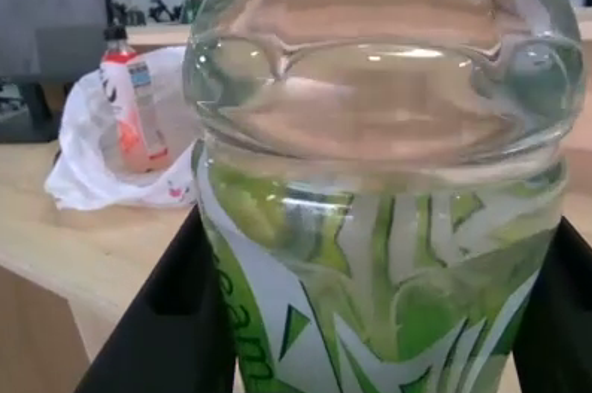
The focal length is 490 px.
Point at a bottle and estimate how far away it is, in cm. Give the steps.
Pixel: (123, 69)
Opposite edges: (113, 27), (150, 170)
Apparent span = sqrt((150 - 113)^2 + (170 - 27)^2) = 148 px
Real span ≈ 20.9 cm
Distance from the camera = focal length * real span / apparent span = 490 * 20.9 / 148 = 69.2 cm
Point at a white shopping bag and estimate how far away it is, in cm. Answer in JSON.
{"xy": [90, 183], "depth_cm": 64.2}
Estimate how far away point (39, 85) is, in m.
1.078
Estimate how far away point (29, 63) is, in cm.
100.4
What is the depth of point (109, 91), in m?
0.679
